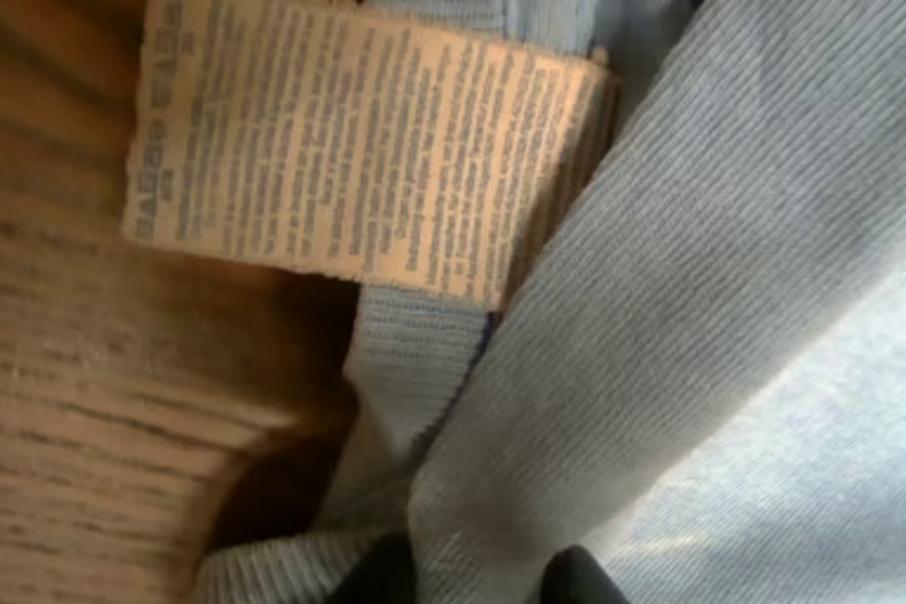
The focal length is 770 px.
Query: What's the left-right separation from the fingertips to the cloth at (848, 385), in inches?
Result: right: 2.2
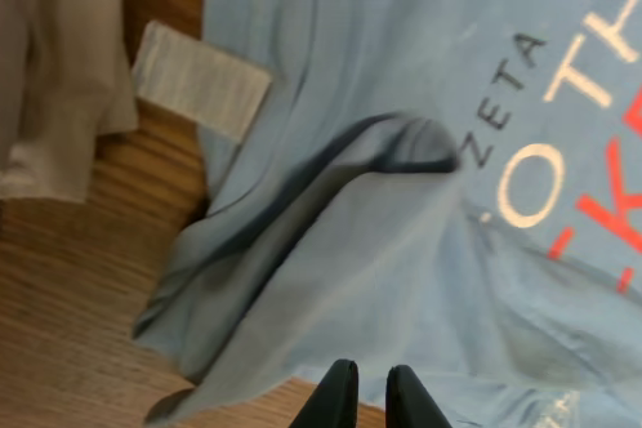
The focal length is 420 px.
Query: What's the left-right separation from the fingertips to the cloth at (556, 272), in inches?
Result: right: 3.7
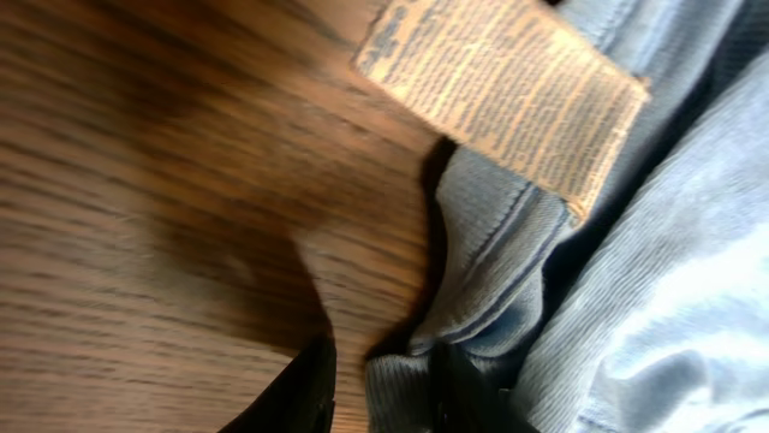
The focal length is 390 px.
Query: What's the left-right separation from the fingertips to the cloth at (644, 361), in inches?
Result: right: 3.5
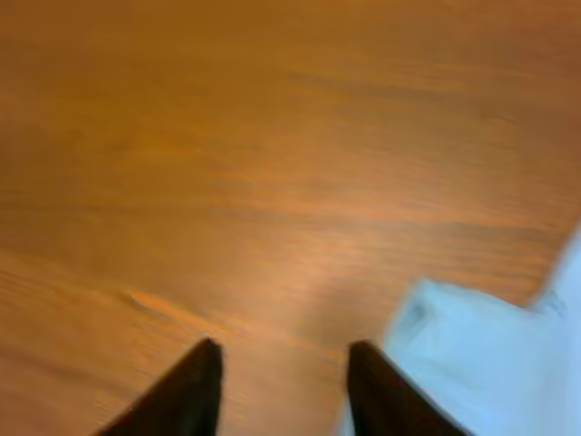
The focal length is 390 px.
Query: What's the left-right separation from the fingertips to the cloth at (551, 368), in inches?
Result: right: 7.2
